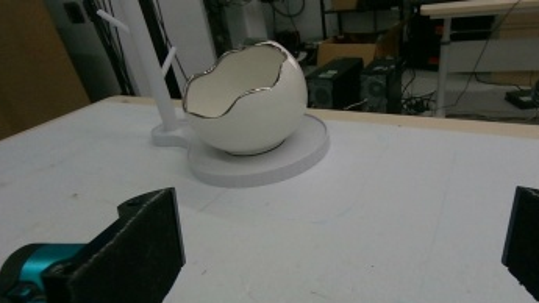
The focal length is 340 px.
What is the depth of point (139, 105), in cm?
62.0
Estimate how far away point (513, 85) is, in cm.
217.1
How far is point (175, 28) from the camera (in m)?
1.694
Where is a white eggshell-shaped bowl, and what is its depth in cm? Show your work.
Pixel: (244, 99)
Opposite edges: (194, 128), (302, 74)
Apparent size = sqrt((302 - 194)**2 + (128 - 74)**2) = 121 px
Real size ~ 12.0 cm
Distance from the camera = focal length * real size / apparent size = 340 * 12.0 / 121 = 33.7 cm
